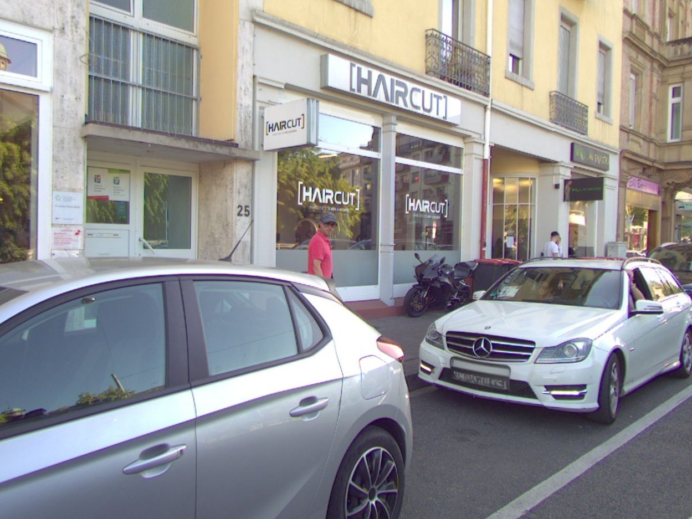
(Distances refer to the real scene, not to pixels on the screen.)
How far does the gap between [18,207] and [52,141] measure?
1.49m

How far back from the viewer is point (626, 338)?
549 centimetres

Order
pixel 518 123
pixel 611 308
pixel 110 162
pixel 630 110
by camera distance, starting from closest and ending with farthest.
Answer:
pixel 611 308
pixel 110 162
pixel 518 123
pixel 630 110

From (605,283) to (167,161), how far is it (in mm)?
5831

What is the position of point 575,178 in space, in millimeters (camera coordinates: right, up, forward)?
(6239, 2167, 16274)

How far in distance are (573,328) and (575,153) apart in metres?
12.6

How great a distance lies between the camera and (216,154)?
295 inches

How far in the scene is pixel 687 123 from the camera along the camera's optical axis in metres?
22.8

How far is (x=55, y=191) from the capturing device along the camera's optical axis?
5663mm

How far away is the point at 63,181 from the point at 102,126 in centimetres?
73

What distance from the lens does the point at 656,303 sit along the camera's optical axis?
5.96 meters

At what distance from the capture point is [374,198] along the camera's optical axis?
34.4 feet

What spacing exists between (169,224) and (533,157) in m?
11.2

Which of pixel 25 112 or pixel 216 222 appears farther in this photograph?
pixel 216 222

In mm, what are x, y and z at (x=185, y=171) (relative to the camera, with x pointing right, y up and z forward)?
(-2382, 1262, 7902)

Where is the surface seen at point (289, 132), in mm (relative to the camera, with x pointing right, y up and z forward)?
(-795, 1695, 7528)

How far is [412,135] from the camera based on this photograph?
506 inches

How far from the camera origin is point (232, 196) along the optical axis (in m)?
7.59

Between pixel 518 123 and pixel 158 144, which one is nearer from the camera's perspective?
pixel 158 144

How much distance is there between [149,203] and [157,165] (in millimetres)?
1830

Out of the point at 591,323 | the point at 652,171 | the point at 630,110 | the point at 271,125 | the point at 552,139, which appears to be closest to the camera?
the point at 591,323

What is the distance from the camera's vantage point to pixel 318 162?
16.2 meters

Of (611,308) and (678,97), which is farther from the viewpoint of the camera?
(678,97)
